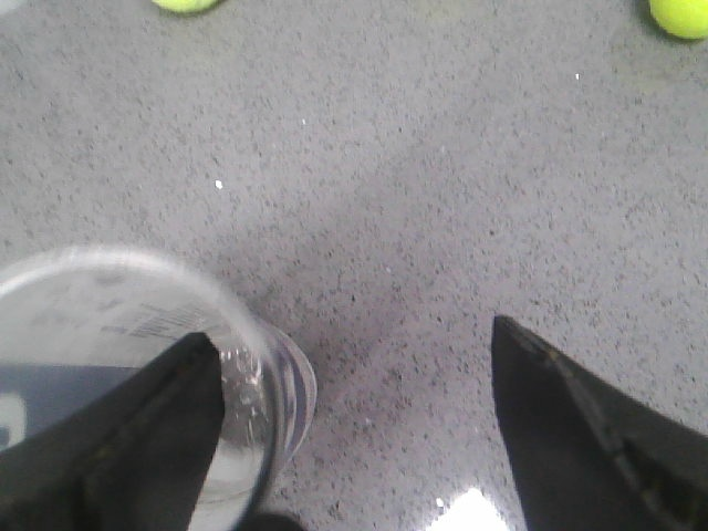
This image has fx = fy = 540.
From the lens, the spot at 314,49 is about 39.3 centimetres away.
The difference in camera distance, the spot at 583,306 minus the spot at 646,409, is 24.8 centimetres.
The distance between the lens and the spot at 657,219 is 34.9 centimetres.
The distance between the lens and the spot at 8,25 is 39.7 centimetres.
The spot at 666,315 appears at a camera distance of 32.7 centimetres.
Along the camera's viewing axis, the spot at 193,19 is 40.1 centimetres out.
